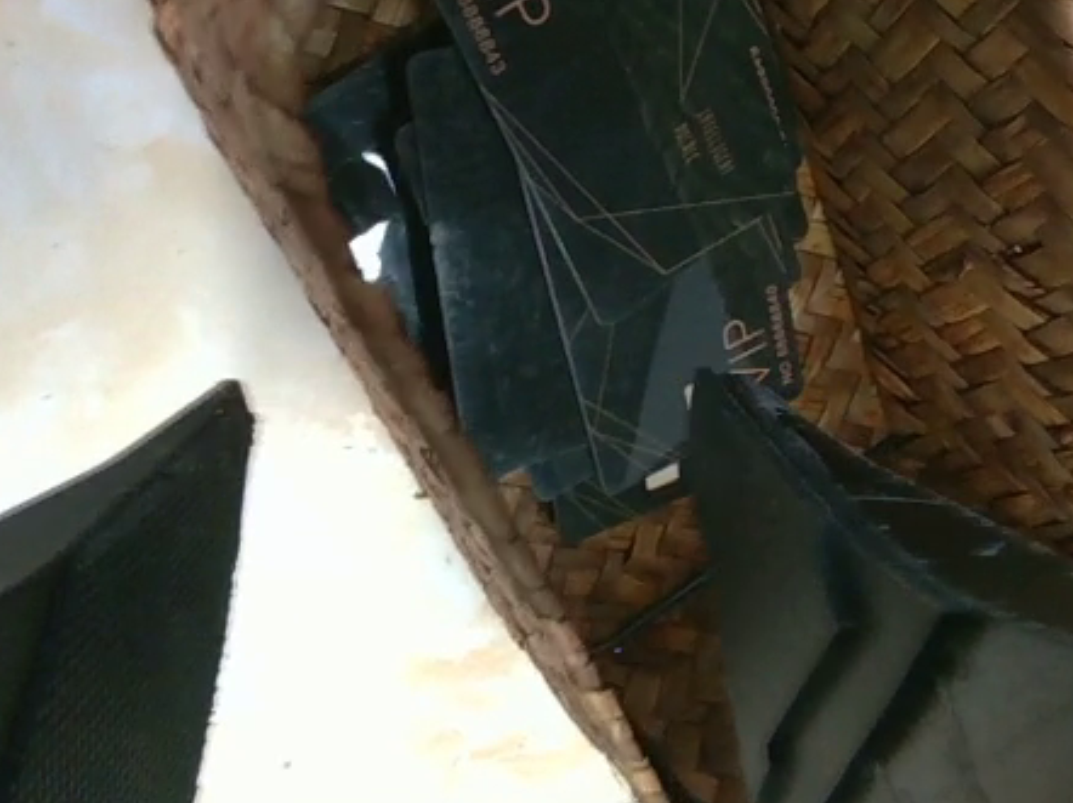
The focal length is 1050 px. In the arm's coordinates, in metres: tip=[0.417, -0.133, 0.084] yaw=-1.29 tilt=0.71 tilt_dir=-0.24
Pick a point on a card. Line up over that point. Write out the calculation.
Card: at (508, 360)
Where the gripper would land: (368, 294)
Gap right in the image ≈ 0.027 m
Gap up in the image ≈ -0.015 m
Image right, in the arm's axes = (cos(yaw), sin(yaw)) = (cos(-1.29), sin(-1.29)) = (0.277, -0.961)
Image up, in the arm's axes = (-sin(yaw), cos(yaw)) = (0.961, 0.277)
Move = gap right × image right + gap up × image up = 0.027 × (0.277, -0.961) + (-0.015) × (0.961, 0.277) = (-0.007, -0.030) m
Goal = tip + move = (0.417, -0.133) + (-0.007, -0.030) = (0.410, -0.163) m
Length of the move = √((-0.007)² + (-0.030)²) = 0.031 m
Already lined up (within 0.02 m)? 0.031 ≥ 0.02, so no
